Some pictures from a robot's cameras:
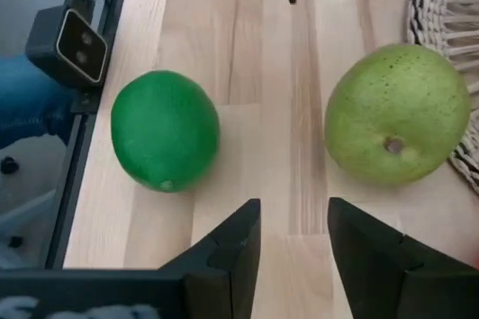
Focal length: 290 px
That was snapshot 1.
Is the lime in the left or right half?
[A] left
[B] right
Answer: A
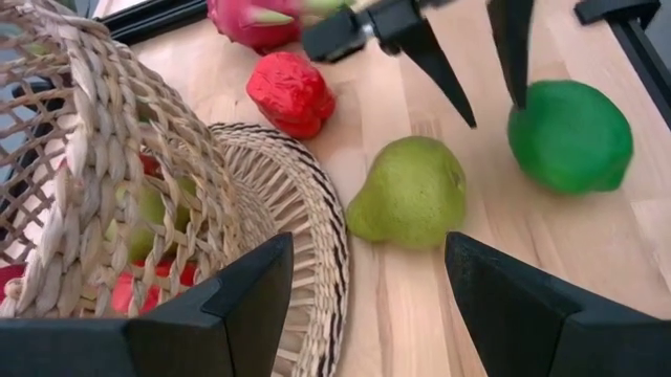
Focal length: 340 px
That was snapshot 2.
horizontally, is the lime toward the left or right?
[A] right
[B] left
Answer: A
